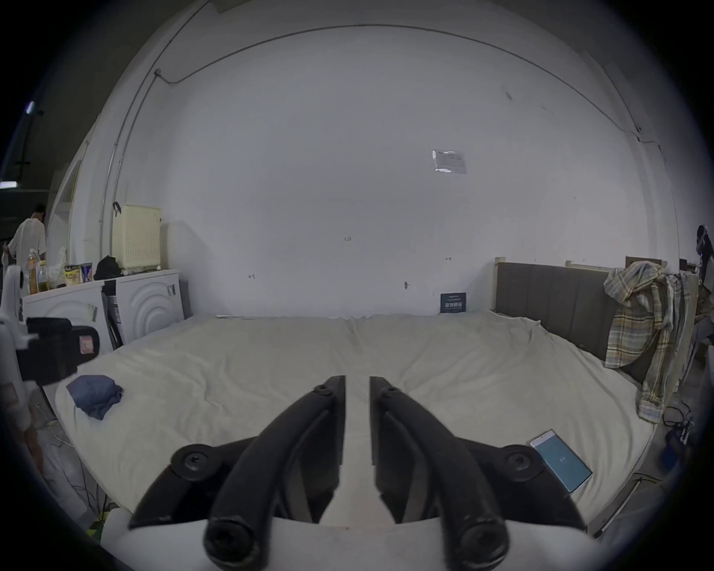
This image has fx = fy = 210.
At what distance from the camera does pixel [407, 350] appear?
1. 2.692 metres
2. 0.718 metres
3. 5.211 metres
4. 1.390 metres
2.
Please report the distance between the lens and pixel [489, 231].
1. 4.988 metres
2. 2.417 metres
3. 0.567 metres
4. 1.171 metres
4.
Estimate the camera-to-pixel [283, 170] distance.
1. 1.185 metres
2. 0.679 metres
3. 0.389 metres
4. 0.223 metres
1.
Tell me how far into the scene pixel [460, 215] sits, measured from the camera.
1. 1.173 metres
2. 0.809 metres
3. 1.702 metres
1.
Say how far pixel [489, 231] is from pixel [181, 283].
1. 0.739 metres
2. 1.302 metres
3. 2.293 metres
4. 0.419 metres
3.
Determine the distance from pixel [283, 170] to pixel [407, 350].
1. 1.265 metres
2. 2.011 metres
1.
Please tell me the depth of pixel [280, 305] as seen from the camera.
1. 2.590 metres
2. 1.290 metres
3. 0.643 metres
2.
